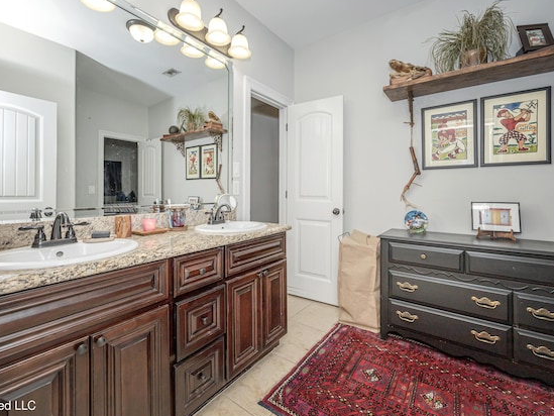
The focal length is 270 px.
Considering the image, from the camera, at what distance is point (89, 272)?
91cm

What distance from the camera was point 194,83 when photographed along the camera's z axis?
202cm

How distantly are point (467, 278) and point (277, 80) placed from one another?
2.40 metres

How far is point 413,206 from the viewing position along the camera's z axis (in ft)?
8.07

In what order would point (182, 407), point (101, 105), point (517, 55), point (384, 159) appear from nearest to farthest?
point (182, 407)
point (101, 105)
point (517, 55)
point (384, 159)

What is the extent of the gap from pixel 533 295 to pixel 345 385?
4.04 feet

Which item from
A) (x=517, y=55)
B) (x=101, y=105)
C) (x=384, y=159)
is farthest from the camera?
(x=384, y=159)

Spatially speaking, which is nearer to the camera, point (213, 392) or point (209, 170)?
point (213, 392)

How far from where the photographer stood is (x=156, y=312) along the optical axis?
1.15 metres

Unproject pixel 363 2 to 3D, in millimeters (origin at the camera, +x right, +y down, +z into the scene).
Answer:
(741, -1759, 2368)

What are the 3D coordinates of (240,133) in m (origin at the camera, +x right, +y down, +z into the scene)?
(-0.32, -0.65, 2.39)

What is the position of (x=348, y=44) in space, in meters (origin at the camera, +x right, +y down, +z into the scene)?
(0.71, -1.63, 2.76)

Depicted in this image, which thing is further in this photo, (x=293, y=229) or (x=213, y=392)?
(x=293, y=229)

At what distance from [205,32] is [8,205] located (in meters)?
1.69

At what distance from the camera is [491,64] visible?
1882mm

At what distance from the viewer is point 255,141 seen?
3872 millimetres

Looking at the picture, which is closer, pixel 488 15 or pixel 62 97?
pixel 62 97

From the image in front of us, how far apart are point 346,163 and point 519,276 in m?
1.61

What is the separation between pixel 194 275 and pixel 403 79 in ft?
7.00

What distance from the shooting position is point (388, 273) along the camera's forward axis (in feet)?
6.91

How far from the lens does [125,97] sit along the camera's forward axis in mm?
1618

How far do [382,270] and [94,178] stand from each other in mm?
2041

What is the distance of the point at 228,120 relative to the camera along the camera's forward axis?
2.29m
